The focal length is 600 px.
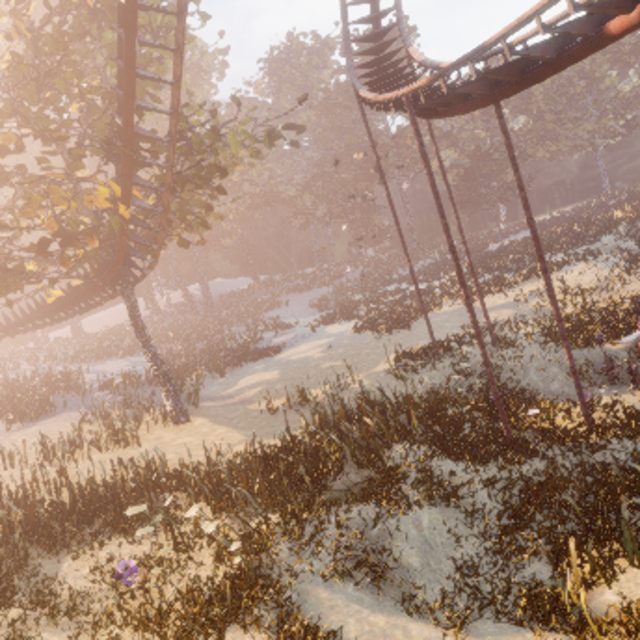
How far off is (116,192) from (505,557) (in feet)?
50.0

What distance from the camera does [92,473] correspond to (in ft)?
63.8

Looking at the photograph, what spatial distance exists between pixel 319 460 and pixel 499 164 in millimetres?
49641

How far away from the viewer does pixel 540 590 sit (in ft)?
36.8

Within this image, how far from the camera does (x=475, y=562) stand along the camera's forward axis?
39.4 ft

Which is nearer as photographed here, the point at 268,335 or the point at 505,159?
the point at 268,335

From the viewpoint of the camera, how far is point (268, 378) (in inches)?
1212

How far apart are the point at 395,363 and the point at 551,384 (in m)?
6.45

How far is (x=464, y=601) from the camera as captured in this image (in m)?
11.5

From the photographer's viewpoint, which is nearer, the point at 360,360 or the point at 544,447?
the point at 544,447

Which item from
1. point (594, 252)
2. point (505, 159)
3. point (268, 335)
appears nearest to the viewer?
point (594, 252)

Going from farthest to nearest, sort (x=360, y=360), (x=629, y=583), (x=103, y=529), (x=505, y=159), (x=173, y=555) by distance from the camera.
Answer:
(x=505, y=159), (x=360, y=360), (x=103, y=529), (x=173, y=555), (x=629, y=583)

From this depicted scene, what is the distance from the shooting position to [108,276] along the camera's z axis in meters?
23.4

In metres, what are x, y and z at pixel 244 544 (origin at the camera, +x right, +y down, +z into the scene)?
(-1.62, 4.63, 12.11)

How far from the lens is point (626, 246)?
40.3 m

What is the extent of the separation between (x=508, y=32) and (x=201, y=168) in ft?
43.6

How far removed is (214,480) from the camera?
17798mm

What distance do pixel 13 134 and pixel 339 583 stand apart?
16.2m

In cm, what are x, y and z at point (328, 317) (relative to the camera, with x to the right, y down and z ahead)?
(27, -18, 4374)

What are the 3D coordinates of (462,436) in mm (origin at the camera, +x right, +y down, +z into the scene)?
(3623, 3104, 16564)

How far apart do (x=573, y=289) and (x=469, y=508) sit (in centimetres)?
2014

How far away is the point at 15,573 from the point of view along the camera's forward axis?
42.8 ft

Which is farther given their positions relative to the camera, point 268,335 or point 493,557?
point 268,335
